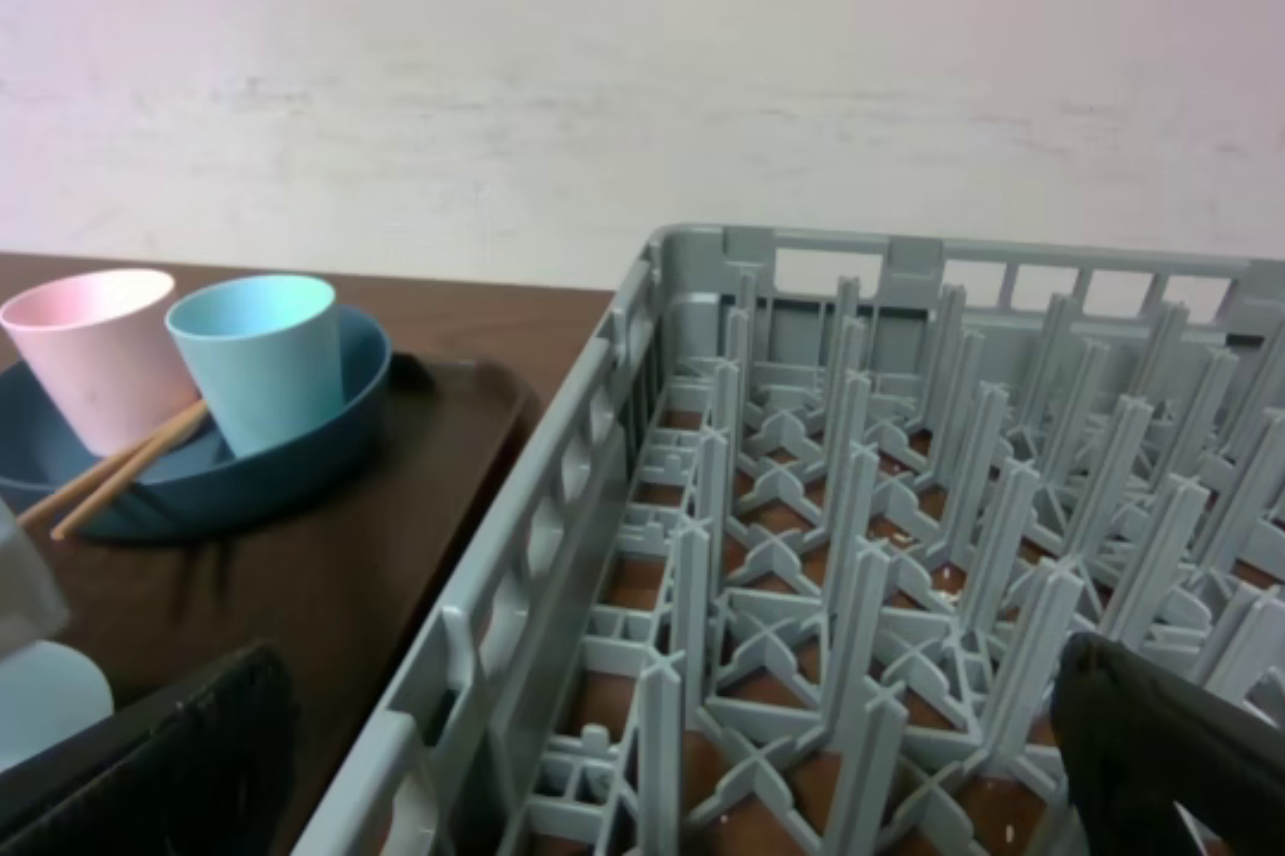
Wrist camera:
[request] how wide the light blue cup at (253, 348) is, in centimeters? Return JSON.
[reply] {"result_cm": 6.9}
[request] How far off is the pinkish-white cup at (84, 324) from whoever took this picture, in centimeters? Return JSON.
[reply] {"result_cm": 35.1}
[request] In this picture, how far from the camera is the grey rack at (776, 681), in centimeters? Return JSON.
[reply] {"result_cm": 28.6}
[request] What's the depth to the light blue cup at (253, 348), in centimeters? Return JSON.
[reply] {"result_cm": 34.6}
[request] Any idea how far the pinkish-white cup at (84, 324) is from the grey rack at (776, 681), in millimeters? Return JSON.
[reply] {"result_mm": 345}
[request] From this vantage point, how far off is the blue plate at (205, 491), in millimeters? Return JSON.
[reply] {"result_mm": 337}
